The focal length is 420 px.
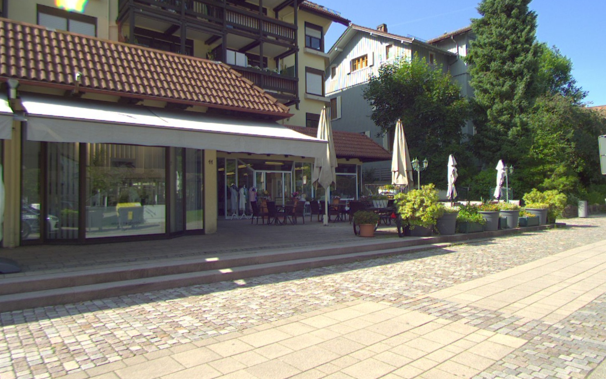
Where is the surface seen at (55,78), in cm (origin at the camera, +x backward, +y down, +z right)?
(-751, -198, -459)

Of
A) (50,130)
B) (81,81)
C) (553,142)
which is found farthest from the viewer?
(553,142)

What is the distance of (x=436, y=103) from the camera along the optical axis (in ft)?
78.3

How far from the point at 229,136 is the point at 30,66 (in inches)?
151

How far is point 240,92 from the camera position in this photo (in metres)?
10.4

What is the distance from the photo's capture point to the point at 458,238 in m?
11.7

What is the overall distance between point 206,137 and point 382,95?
64.6ft

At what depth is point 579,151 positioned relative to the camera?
2862 cm

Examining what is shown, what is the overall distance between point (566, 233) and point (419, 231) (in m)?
5.66

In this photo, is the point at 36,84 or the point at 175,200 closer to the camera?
the point at 36,84

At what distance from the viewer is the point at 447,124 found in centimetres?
2408

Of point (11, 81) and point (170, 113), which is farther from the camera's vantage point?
point (170, 113)

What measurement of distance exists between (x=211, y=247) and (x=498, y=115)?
20.6 m

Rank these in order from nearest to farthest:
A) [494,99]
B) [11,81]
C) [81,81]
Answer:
[11,81], [81,81], [494,99]

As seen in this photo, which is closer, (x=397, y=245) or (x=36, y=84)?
(x=36, y=84)

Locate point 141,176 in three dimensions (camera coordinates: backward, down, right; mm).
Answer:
(-9620, -306, -3800)

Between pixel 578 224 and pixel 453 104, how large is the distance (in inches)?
458

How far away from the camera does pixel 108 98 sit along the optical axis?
9426mm

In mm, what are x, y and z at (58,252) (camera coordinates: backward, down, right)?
(-7567, 1125, -4530)

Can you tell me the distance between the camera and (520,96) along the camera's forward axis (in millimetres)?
23413

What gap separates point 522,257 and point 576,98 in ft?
85.7

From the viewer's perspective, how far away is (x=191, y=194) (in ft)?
36.2

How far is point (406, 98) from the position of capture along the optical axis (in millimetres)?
25652
